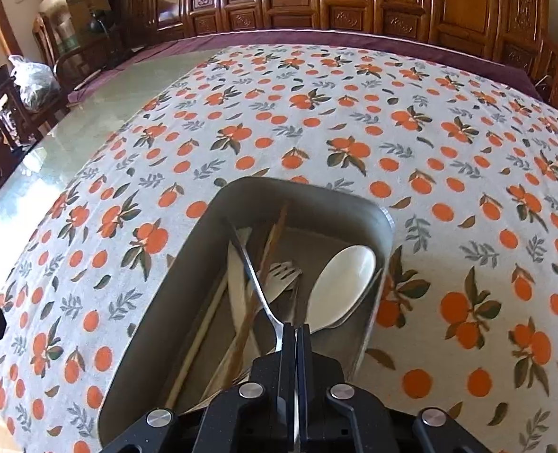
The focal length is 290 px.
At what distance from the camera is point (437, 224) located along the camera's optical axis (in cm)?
22.5

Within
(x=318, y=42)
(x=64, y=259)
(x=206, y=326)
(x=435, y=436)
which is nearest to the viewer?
(x=435, y=436)

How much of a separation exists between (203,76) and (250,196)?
1.340 ft

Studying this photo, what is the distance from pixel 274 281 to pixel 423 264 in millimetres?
116

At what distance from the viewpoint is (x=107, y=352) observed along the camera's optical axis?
0.637ft

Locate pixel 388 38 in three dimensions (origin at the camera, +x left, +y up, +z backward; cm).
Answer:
(-38.8, 72.1, -86.9)

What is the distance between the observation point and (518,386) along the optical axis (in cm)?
13.1

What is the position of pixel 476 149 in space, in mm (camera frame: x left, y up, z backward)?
(-233, 100, -282)

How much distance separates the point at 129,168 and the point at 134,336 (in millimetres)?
268

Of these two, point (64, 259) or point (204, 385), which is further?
point (64, 259)

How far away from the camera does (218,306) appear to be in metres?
0.205

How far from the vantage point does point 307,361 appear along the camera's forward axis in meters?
0.090

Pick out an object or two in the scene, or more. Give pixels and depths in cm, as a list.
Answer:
- grey metal tray (183, 283): 18.1 cm
- metal spoon (256, 285): 18.5 cm
- white fork (283, 274): 19.9 cm

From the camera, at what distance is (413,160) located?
0.911 ft

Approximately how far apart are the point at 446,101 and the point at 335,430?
446mm

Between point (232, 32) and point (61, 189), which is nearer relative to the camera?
point (61, 189)

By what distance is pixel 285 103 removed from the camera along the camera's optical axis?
375mm

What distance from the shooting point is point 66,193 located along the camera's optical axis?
34.4 cm
